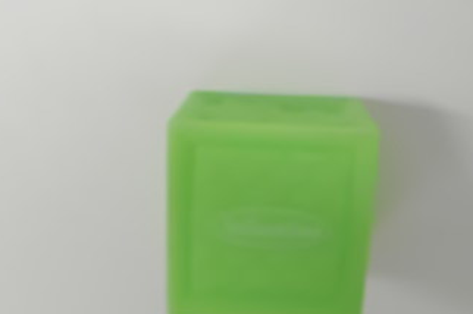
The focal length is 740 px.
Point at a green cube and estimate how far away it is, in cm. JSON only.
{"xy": [271, 173], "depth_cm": 19.0}
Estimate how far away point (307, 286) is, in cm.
19.8
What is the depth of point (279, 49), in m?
0.23
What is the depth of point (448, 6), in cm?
22.5
